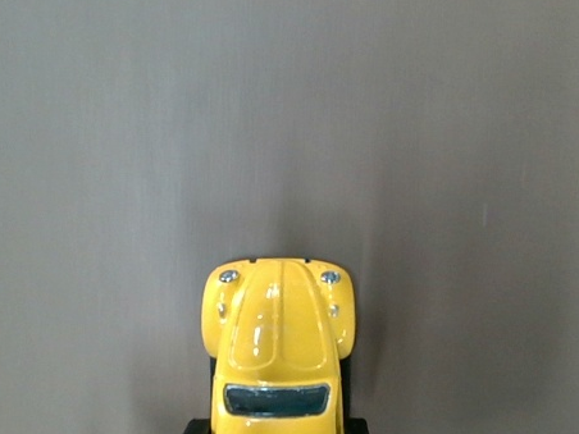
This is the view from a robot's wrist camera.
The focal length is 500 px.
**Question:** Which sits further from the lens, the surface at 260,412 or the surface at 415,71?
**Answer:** The surface at 415,71

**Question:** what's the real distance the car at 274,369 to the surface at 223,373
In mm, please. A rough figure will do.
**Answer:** Approximately 15 mm

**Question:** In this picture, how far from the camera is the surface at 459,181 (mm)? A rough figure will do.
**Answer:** Approximately 163 mm

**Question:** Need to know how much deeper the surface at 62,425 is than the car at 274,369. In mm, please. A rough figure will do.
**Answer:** Approximately 26 mm

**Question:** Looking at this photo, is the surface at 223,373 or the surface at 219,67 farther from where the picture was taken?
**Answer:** The surface at 219,67

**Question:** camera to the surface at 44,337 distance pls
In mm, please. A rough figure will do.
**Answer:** Approximately 163 mm

